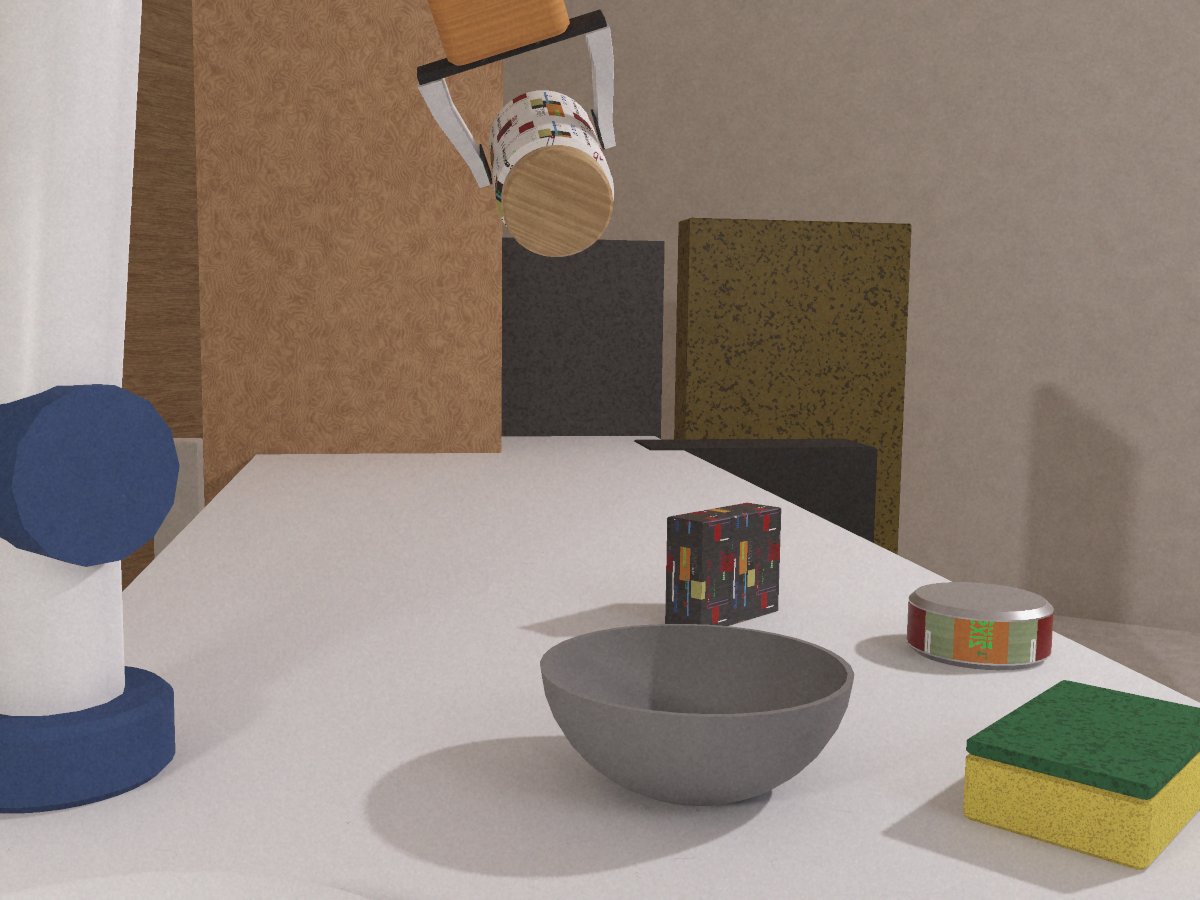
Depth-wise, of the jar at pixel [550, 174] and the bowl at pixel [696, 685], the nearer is the bowl.
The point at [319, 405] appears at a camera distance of 66.3 inches.
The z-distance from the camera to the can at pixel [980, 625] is 27.2 inches.
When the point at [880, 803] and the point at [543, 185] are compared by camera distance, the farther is the point at [543, 185].
